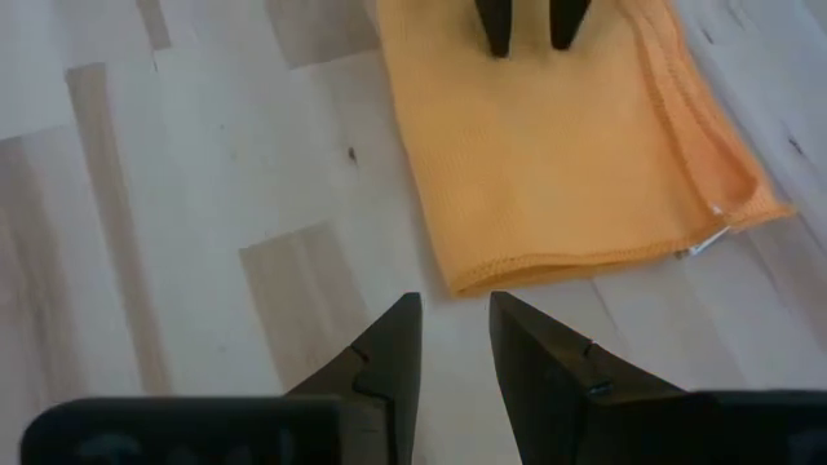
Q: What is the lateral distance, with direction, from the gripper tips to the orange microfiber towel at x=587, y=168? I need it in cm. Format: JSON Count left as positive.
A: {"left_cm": -6.8}
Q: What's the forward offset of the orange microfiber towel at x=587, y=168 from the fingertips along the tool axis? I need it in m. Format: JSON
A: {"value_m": 0.093}
